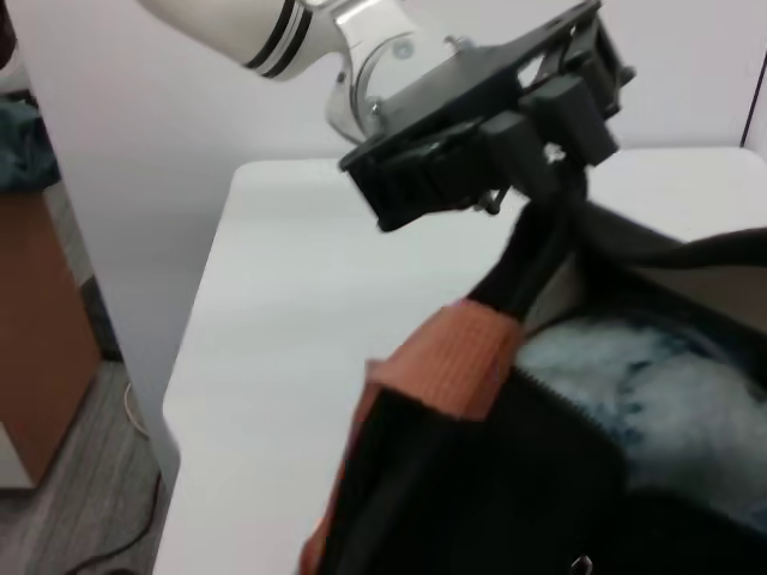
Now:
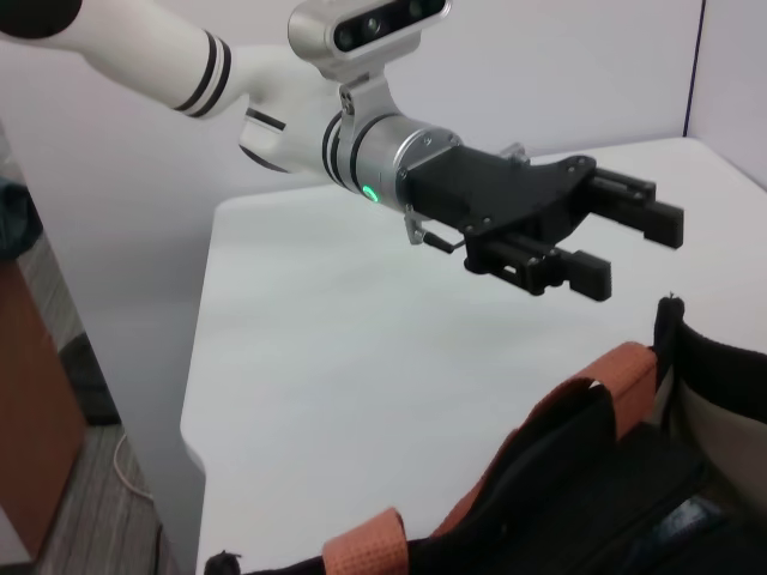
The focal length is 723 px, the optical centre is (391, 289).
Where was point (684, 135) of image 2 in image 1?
[741, 146]
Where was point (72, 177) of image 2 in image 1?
[92, 123]
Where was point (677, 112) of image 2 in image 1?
[737, 123]
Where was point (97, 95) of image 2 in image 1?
[123, 40]
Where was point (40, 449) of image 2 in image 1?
[51, 380]
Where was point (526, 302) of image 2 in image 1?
hidden
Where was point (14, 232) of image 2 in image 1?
[42, 163]
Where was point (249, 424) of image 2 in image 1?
[232, 416]
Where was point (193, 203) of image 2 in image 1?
[213, 162]
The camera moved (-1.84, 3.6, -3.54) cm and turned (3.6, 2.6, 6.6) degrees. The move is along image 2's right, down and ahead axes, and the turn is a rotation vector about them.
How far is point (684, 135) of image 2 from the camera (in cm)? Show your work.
In image 1: (741, 146)
Lens distortion: small
Corrected for the turn = (741, 146) rotated by (-3.6, -2.6, -6.6) degrees = (682, 159)
Shift in y = 159 - 135 = 24 px
Pixels from centre = 159 - 289 = -130 px
Depth = (focal length × move down - pixels from centre × move ahead) / shift = (723 × 3.6 - (-130) × (-3.54)) / 24 = (2602.8 - 460.2) / 24 = 2142.6 / 24 = 89.3 cm
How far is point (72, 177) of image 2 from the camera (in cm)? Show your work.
In image 1: (92, 123)
Lens distortion: small
Corrected for the turn = (92, 123) rotated by (-3.6, -2.6, -6.6) degrees = (42, 205)
Shift in x = 42 - 72 = -30 px
Pixels from centre = 42 - 391 = -349 px
Depth = (focal length × move right - pixels from centre × move ahead) / shift = (723 × (-1.84) - (-349) × (-3.54)) / (-30) = (-1330.32 - 1235.46) / (-30) = -2565.78 / (-30) = 85.5 cm
